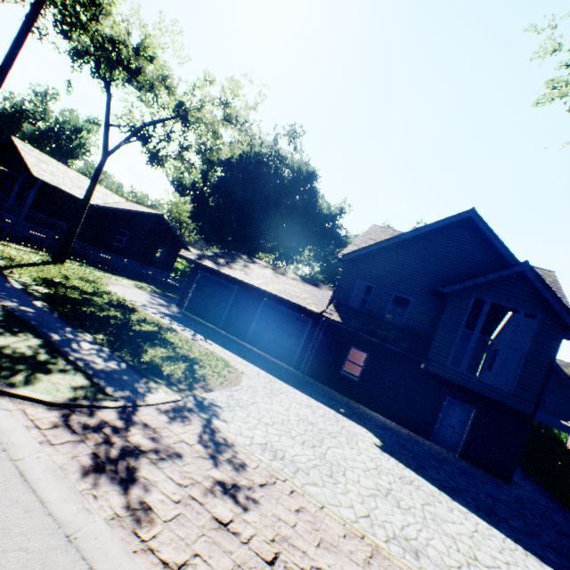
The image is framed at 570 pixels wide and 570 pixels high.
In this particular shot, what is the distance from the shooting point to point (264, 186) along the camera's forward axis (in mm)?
44969

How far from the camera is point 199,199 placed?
41.6 m

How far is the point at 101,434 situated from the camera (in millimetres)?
4672

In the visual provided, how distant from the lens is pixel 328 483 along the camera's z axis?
619 centimetres

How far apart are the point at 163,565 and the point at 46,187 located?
37231 mm

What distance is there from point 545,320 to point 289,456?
39.9 feet

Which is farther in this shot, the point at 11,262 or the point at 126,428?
the point at 11,262

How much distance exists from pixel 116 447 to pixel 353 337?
1265 centimetres

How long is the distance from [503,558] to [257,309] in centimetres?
1402

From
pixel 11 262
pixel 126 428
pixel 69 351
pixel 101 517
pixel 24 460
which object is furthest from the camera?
pixel 11 262

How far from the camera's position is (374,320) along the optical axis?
590 inches

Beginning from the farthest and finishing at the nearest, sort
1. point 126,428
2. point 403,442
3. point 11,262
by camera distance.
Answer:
point 11,262 → point 403,442 → point 126,428

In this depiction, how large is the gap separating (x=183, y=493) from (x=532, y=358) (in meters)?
13.8

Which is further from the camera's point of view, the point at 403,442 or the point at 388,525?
the point at 403,442

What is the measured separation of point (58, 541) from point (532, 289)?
16.0 meters

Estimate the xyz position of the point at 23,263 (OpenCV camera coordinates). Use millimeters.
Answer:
(-12618, -1053, 13758)

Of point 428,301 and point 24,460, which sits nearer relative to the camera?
point 24,460

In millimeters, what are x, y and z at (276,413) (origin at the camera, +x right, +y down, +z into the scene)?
(-260, 3958, 8766)

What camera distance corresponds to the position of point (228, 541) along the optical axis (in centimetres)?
371

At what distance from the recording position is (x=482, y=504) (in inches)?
340

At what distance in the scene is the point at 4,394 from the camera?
4.64 m

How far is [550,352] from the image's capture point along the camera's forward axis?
11.5m

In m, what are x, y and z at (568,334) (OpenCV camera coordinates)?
(11.56, 2.01, 11.62)
